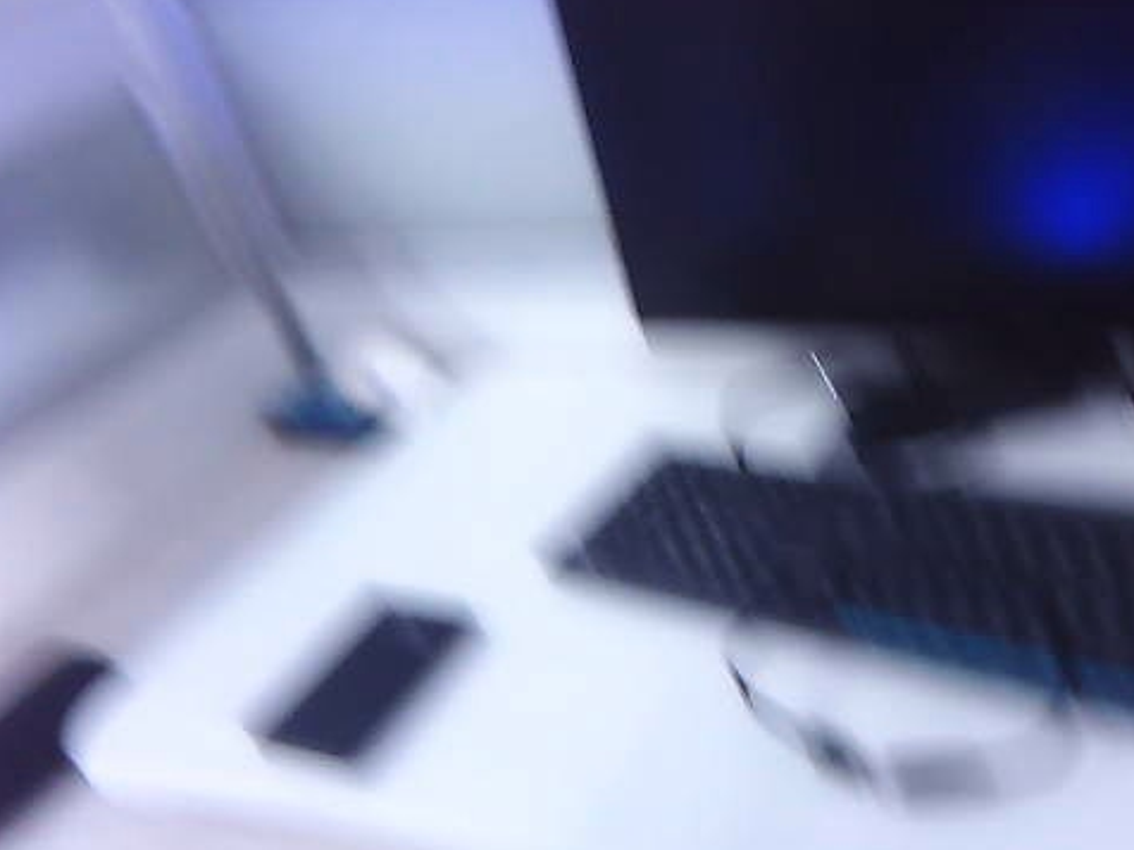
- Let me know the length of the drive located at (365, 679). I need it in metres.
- 0.110 metres
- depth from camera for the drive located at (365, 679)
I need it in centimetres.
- 63.2 centimetres
